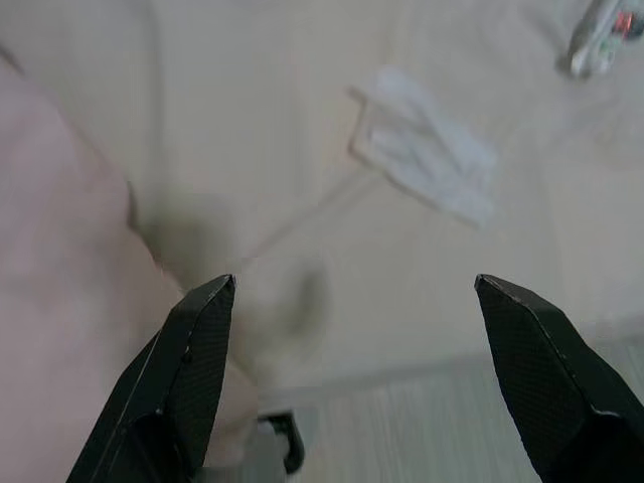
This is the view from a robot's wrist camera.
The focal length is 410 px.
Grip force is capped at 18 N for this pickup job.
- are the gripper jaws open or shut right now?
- The gripper jaws are open.
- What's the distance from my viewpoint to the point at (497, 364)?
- 9.9 cm.
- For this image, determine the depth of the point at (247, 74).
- 28.9 cm.
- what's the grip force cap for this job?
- The grip force cap is 18 N.
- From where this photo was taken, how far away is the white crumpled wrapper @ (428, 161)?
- 28.2 cm.
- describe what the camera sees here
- A blurry view past two black gripper fingers of a cream surface with a thin white crumpled piece on it, pale pinkish fabric at the left and a partly visible silvery item with a bit of red at the top right.
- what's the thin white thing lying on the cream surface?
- a crumpled tissue or wrapper
